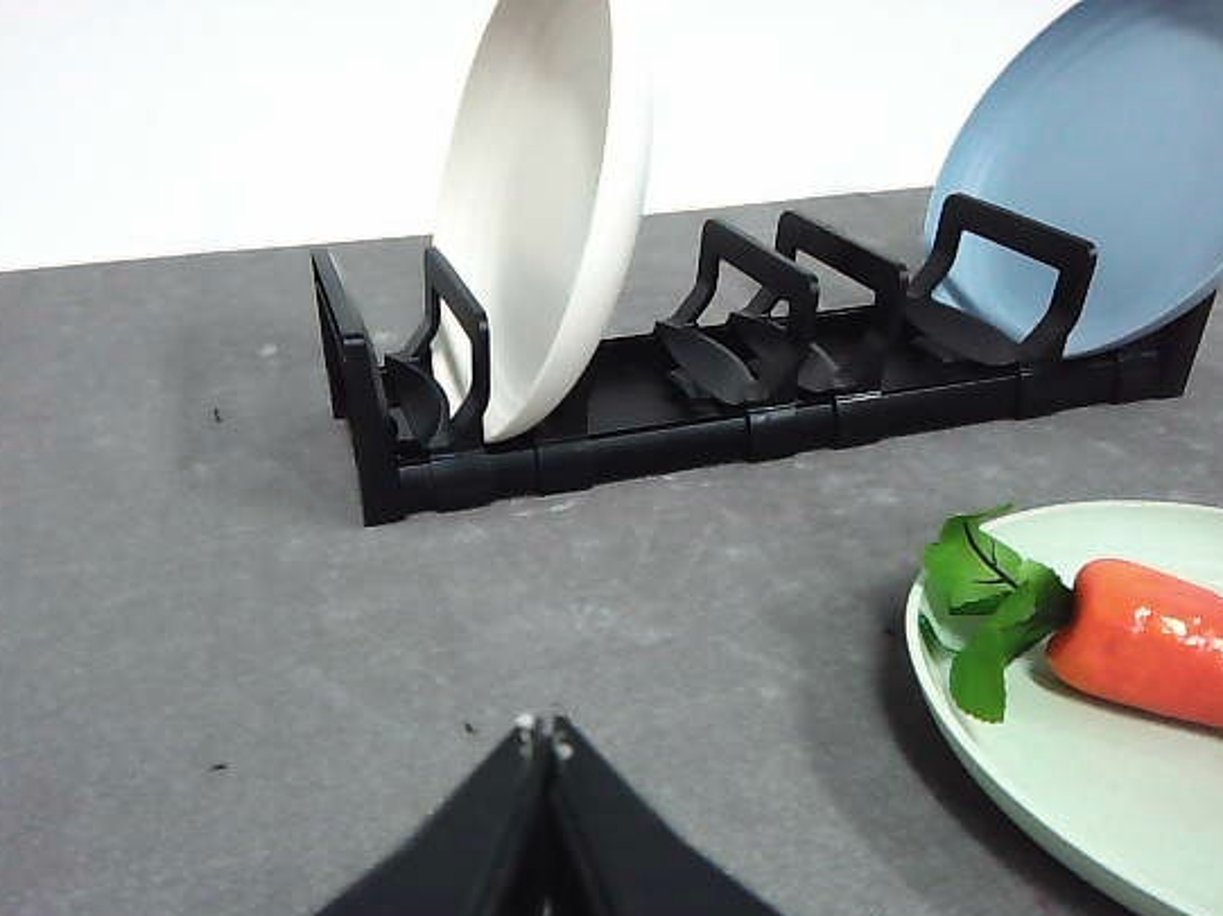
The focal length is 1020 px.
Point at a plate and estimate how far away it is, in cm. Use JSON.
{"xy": [1131, 797], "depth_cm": 28.2}
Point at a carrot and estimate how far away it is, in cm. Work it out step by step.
Location: (1151, 643)
Opposite edges: (1142, 709), (1179, 579)
Span in the image = √((1179 − 1142)² + (709 − 579)²) = 135 px
Physical span ≈ 3.9 cm
Depth = focal length × physical span / span in the image = 1020 × 3.9 / 135 = 29.5 cm
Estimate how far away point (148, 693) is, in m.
0.327
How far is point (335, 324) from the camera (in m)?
0.394
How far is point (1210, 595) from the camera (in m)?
0.298
